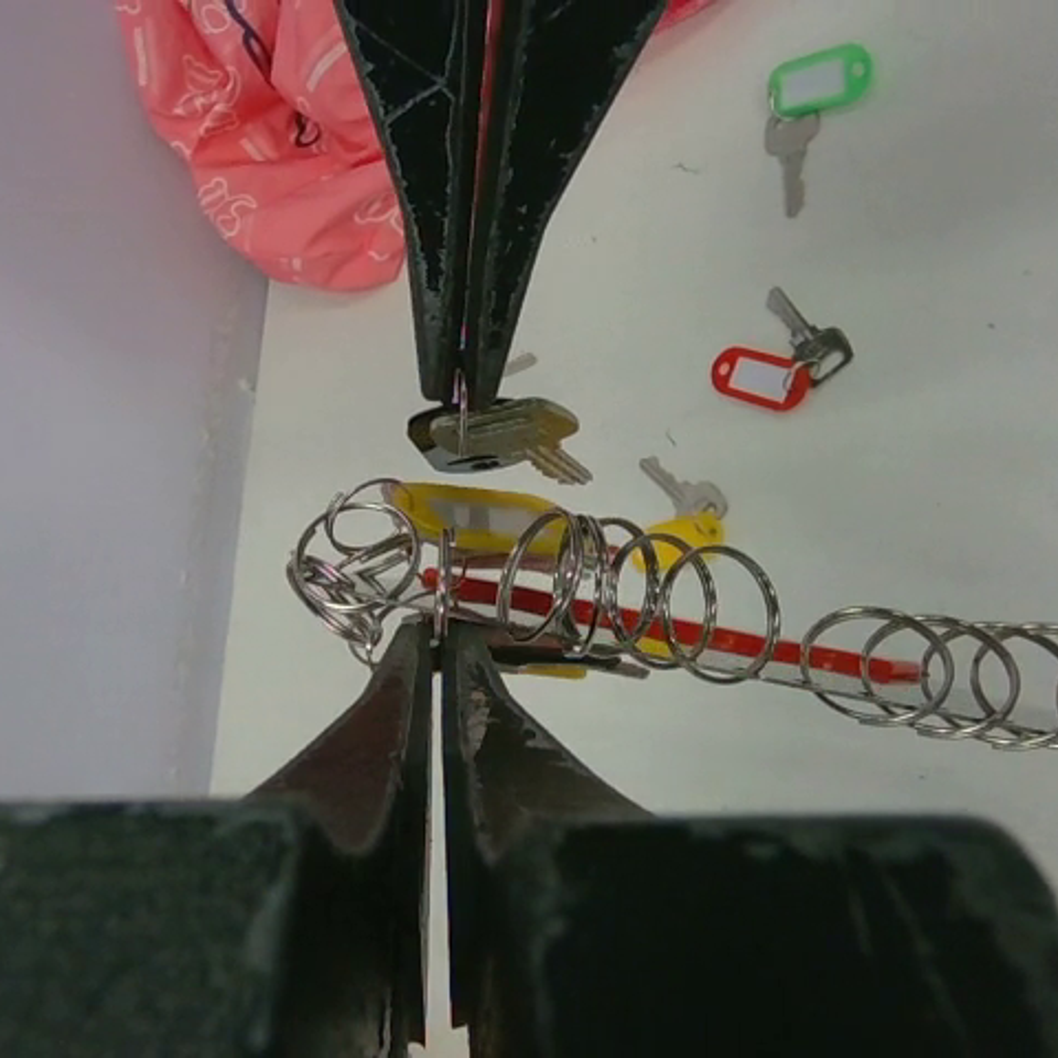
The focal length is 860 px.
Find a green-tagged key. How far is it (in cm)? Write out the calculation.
Position in the image: (818, 82)
Edges: (770, 93), (871, 68)
Size in the image = sqrt((871 - 770)^2 + (93 - 68)^2) = 104 px
Real size: about 4.2 cm
Depth = focal length * real size / size in the image = 860 * 4.2 / 104 = 34.7 cm
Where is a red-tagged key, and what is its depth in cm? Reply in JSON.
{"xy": [763, 380], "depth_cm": 37.2}
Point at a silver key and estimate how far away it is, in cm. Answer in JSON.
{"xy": [787, 133], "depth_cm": 38.4}
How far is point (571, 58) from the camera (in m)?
0.091
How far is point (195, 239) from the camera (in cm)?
69.4
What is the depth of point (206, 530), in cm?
68.9
